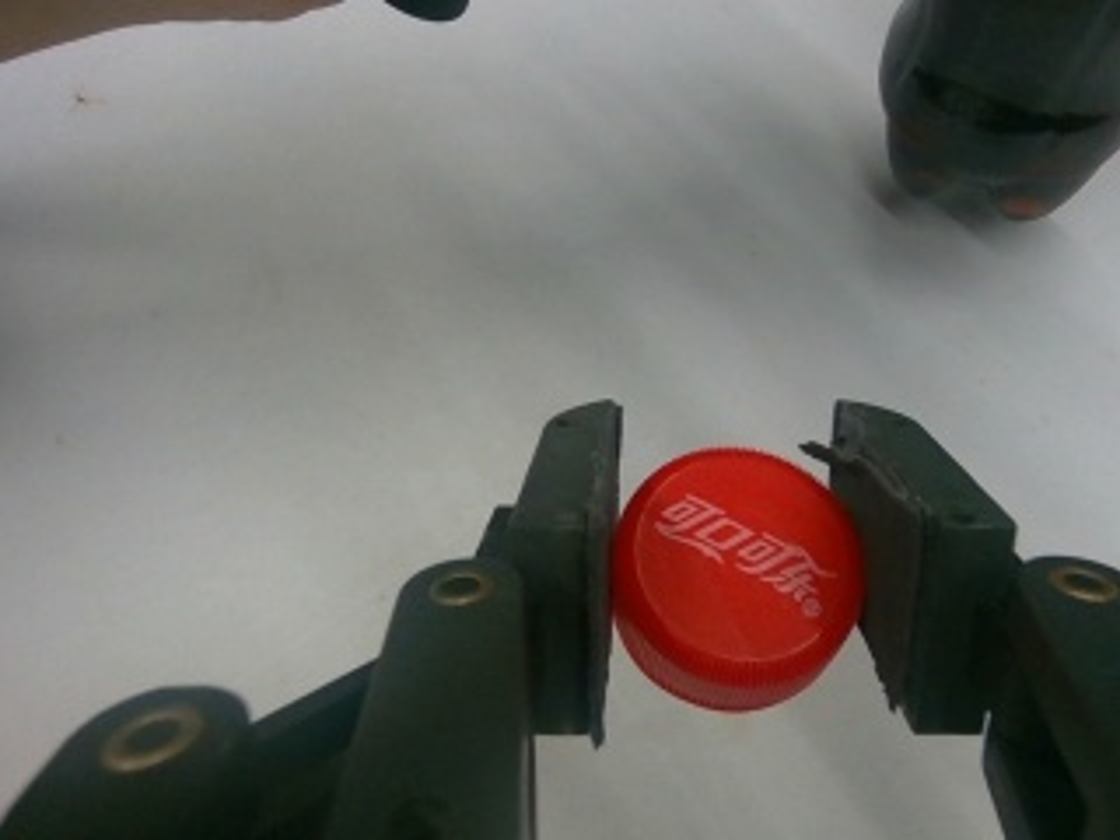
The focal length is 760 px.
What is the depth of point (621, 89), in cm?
24.4
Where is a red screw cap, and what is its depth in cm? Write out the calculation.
Location: (733, 575)
Endpoints: (738, 449), (738, 712)
Apparent size = 712 - 449 = 263 px
True size ~ 3.0 cm
Depth = focal length * true size / apparent size = 760 * 3.0 / 263 = 8.7 cm
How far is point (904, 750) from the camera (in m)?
0.154
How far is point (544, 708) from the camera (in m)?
0.077
